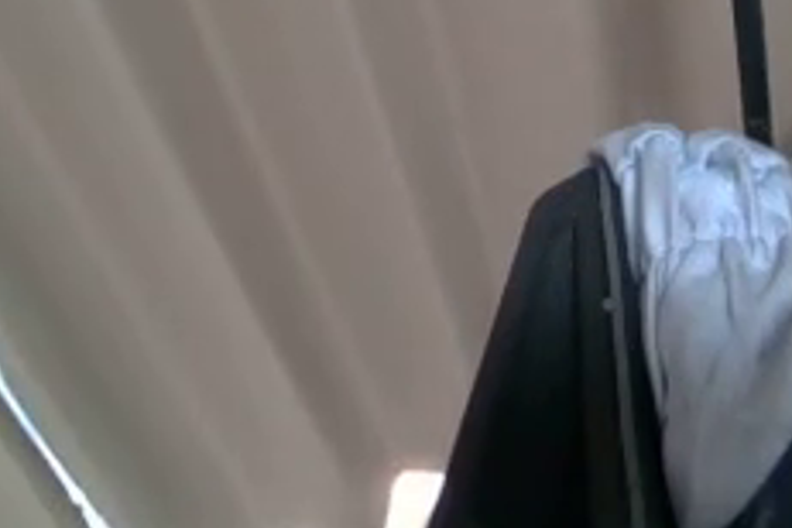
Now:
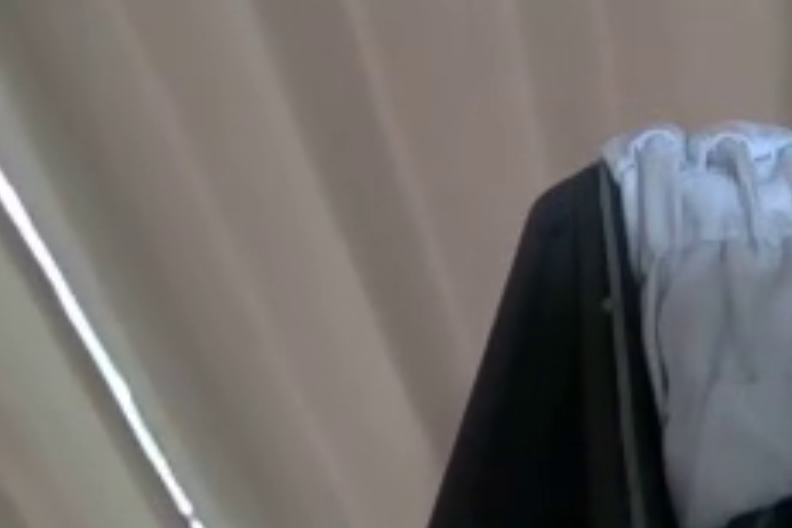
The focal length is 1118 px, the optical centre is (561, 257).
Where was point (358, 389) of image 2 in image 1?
[224, 340]
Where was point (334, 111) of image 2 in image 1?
[171, 64]
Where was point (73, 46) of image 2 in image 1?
out of view
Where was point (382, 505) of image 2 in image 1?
[261, 459]
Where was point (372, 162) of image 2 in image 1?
[213, 114]
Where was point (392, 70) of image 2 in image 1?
[223, 22]
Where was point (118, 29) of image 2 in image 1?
out of view
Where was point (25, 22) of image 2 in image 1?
out of view
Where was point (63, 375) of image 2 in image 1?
out of view
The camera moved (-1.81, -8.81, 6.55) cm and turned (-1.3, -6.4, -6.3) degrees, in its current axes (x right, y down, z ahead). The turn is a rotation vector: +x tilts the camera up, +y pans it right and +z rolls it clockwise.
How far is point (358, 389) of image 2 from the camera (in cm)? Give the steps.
Match in image 1: (224, 340)
Lens distortion: small
Corrected for the turn = (224, 340) rotated by (1.3, 6.4, 6.3) degrees = (351, 283)
Shift in y = 283 − 389 = -106 px
Pixels from centre = 283 − 257 = 26 px
Depth = (focal length × move down − pixels from centre × move ahead) / shift = (1118 × (-8.81) − 26 × 6.55) / (-106) = (-9849.58 − 170.3) / (-106) = -10019.88 / (-106) = 94.5 cm
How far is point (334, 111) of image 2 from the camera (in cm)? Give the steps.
Match in image 1: (171, 64)
Lens distortion: small
Corrected for the turn = (171, 64) rotated by (1.3, 6.4, 6.3) degrees = (329, 10)
Shift in y = 10 − 111 = -101 px
Pixels from centre = 10 − 257 = -247 px
Depth = (focal length × move down − pixels from centre × move ahead) / shift = (1118 × (-8.81) − (-247) × 6.55) / (-101) = (-9849.58 − (-1617.85)) / (-101) = -8231.73 / (-101) = 81.5 cm
